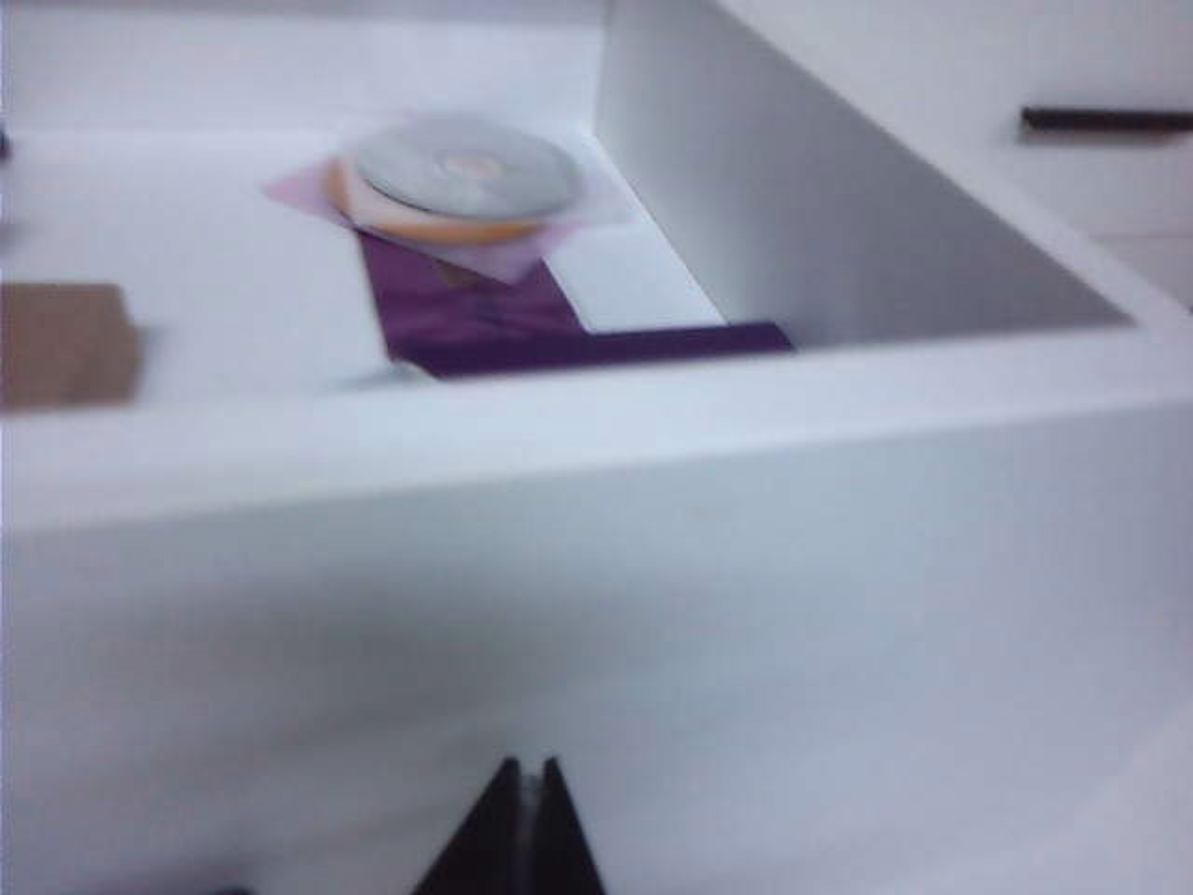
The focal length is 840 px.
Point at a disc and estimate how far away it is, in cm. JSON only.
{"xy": [444, 166], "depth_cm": 45.9}
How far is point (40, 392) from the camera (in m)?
0.24
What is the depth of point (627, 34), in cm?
46.3
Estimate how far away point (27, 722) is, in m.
0.10
